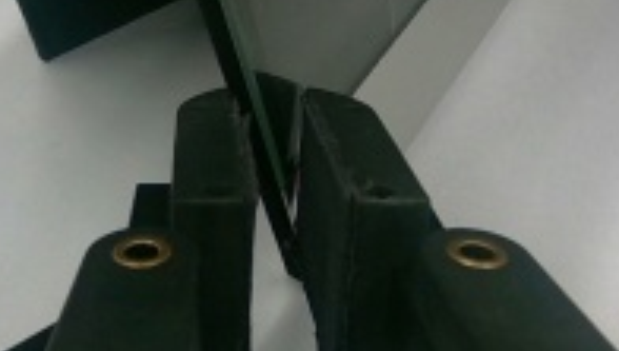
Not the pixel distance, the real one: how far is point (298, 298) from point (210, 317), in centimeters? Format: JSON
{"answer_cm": 4.2}

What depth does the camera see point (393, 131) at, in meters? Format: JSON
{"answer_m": 0.140}

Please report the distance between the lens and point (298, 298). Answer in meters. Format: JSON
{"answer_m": 0.123}

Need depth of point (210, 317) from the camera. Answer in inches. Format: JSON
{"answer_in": 3.2}

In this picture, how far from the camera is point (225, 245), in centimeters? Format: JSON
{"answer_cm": 8.0}

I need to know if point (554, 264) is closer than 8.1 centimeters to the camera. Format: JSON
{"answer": false}

